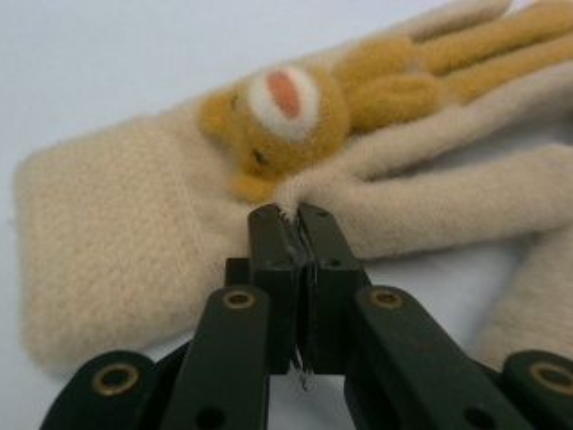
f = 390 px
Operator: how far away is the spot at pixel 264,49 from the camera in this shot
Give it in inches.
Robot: 6.6
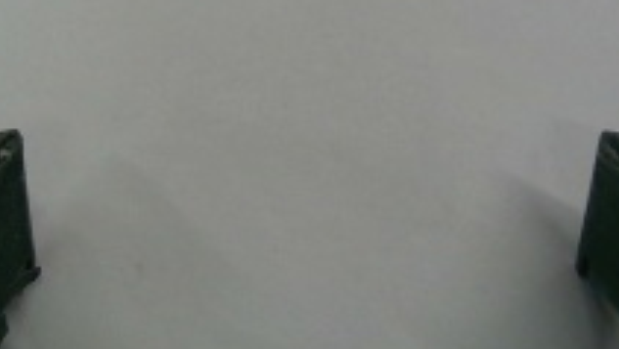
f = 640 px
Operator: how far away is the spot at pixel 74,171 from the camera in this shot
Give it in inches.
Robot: 4.3
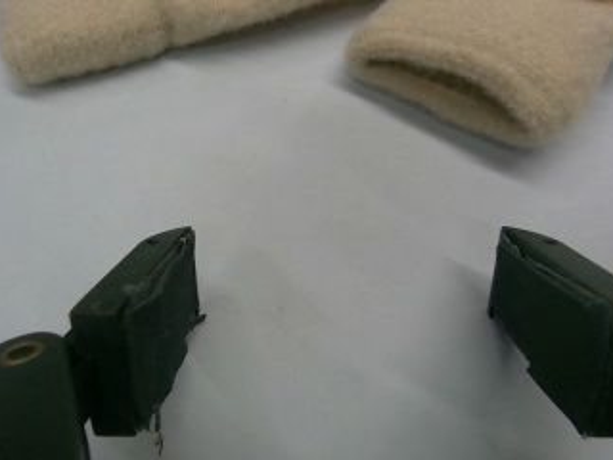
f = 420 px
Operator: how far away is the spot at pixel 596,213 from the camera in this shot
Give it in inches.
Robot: 4.9
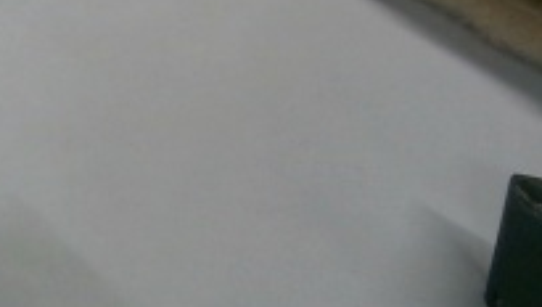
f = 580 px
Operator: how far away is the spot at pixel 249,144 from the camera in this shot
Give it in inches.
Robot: 4.5
